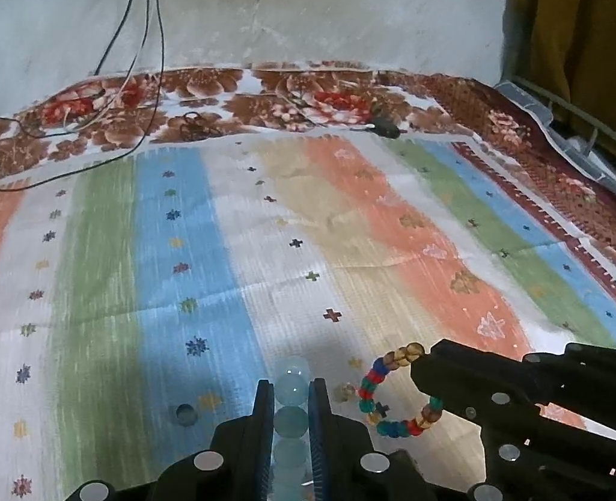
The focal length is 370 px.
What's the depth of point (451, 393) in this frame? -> 13.2 centimetres
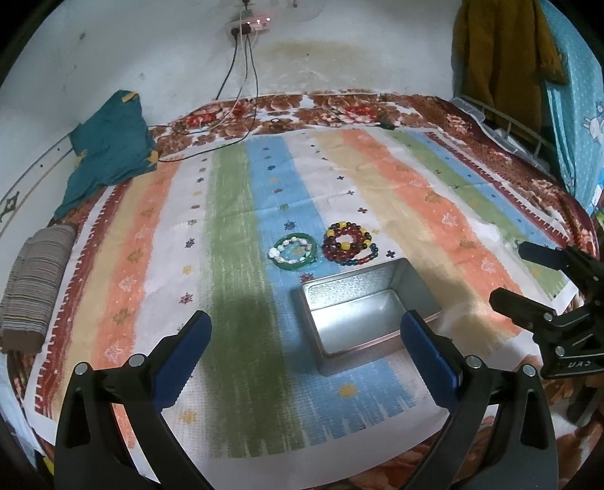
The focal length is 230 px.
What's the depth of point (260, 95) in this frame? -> 87.2 centimetres
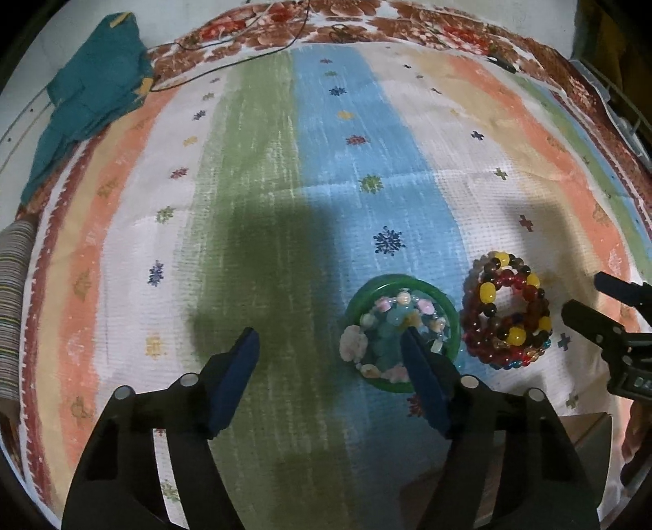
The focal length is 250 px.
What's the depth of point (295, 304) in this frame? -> 16.4 centimetres
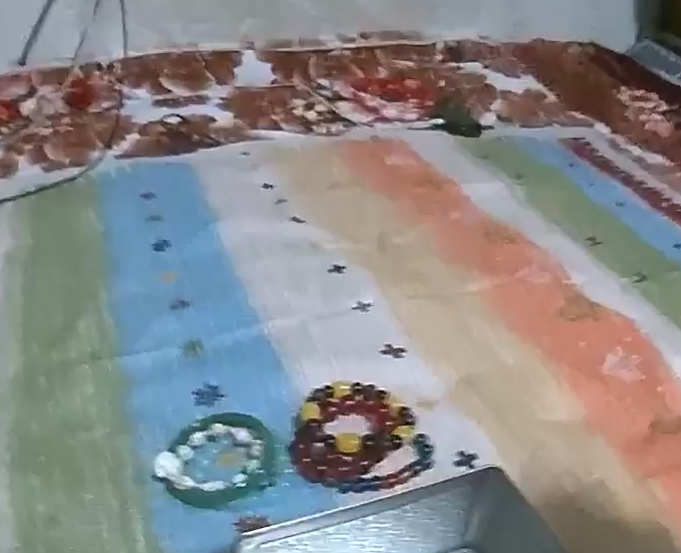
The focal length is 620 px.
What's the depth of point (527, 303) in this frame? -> 54.0 centimetres
